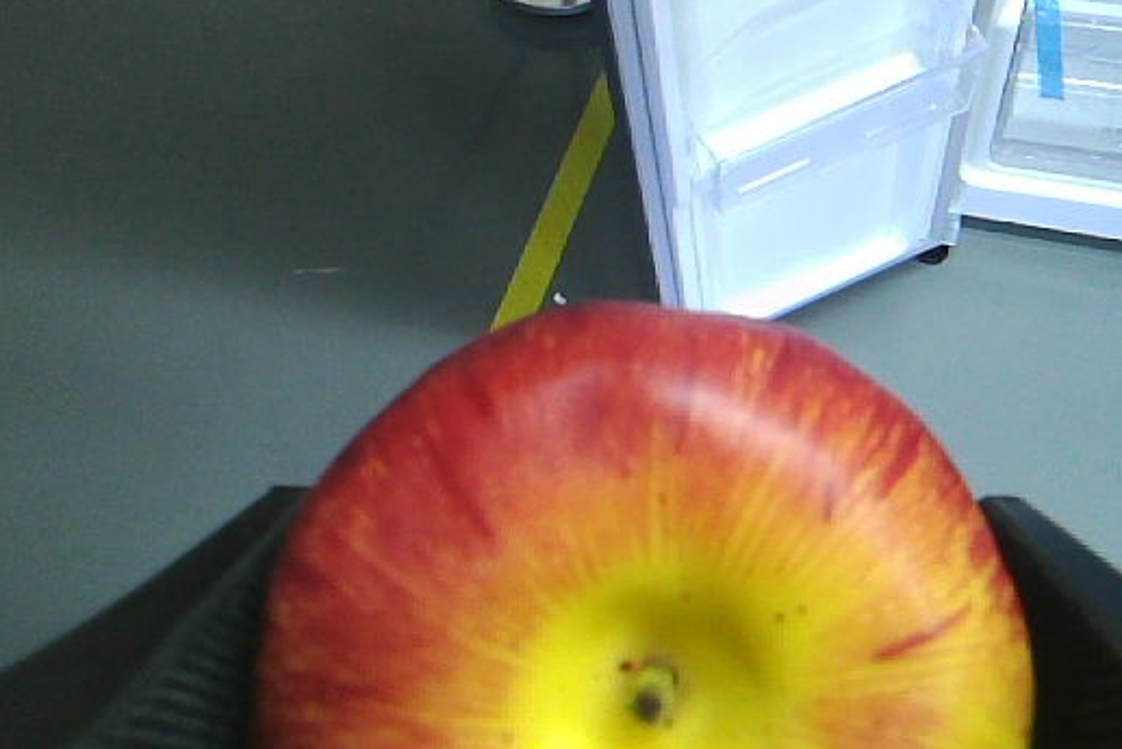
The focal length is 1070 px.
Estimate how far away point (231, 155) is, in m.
1.65
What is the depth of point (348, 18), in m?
1.79
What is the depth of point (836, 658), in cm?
9.0
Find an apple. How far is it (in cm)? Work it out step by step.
Location: (647, 587)
Endpoints: (272, 580), (1010, 580)
Apparent size = 1010 - 272 = 738 px
Physical size ≈ 6.5 cm
Distance = focal length · physical size / apparent size = 1070 · 6.5 / 738 = 9.4 cm
